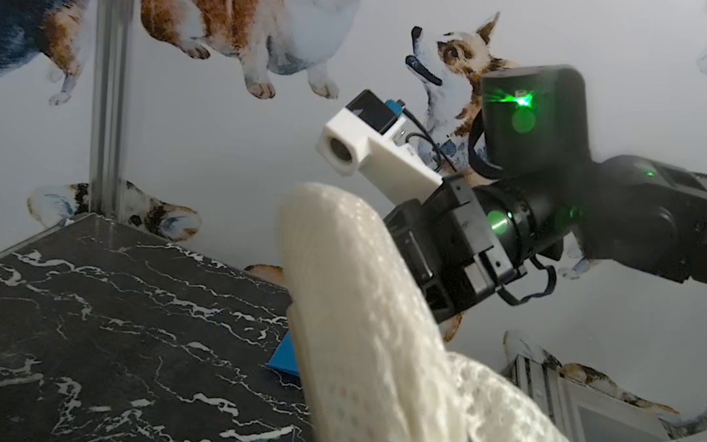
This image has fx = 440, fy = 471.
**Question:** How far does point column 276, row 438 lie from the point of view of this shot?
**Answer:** 0.524 metres.

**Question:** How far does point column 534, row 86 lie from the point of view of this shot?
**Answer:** 0.281 metres.

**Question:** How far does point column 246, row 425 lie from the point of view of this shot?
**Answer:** 0.532 metres.

